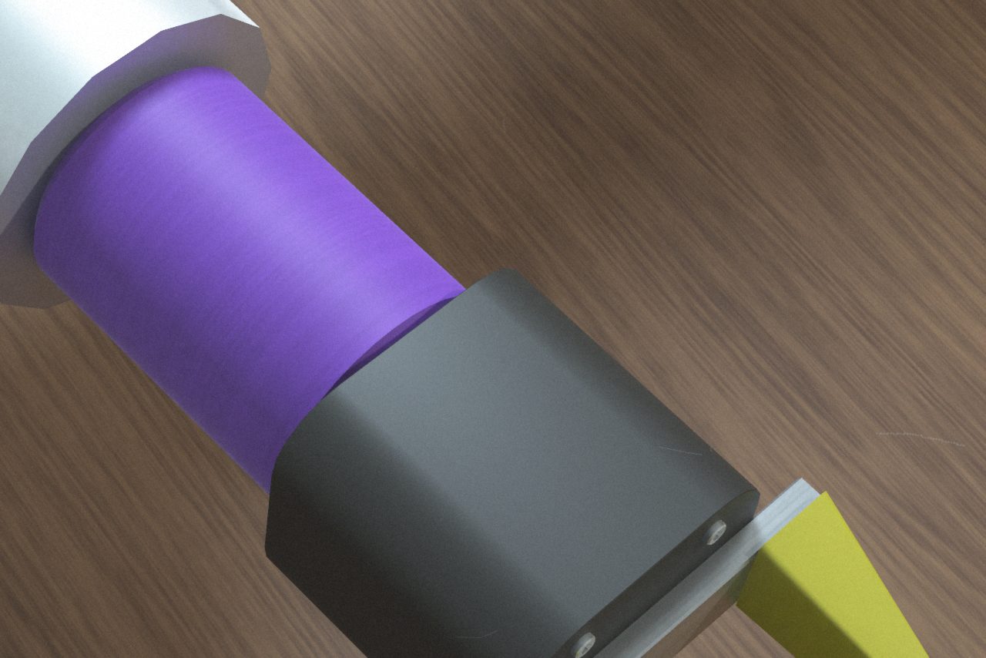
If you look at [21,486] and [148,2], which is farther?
[21,486]

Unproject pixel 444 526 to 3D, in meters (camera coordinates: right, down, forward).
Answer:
(-0.008, 0.035, 0.476)

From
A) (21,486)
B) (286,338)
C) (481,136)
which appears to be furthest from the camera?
(481,136)

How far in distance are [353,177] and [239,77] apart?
0.139 metres

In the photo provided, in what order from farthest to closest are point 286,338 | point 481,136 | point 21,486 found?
1. point 481,136
2. point 21,486
3. point 286,338

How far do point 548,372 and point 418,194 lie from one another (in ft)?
0.654

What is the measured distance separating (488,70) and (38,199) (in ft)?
0.684

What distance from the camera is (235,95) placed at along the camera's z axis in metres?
0.530

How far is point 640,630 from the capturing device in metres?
0.491

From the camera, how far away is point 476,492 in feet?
1.574

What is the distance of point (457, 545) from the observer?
475 mm

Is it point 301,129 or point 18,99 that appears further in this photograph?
point 301,129

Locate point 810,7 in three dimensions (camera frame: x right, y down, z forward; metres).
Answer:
(0.085, -0.086, 0.725)

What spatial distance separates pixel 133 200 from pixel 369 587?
0.087 meters

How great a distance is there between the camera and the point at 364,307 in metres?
0.500

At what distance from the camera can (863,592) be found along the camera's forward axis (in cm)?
49.9

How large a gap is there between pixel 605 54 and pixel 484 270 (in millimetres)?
77

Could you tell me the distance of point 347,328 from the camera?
498mm

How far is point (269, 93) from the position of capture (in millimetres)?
706

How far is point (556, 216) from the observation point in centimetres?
68.4

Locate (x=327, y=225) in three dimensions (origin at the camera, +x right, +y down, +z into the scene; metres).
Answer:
(-0.031, -0.019, 0.510)

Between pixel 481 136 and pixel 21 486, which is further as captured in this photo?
pixel 481 136
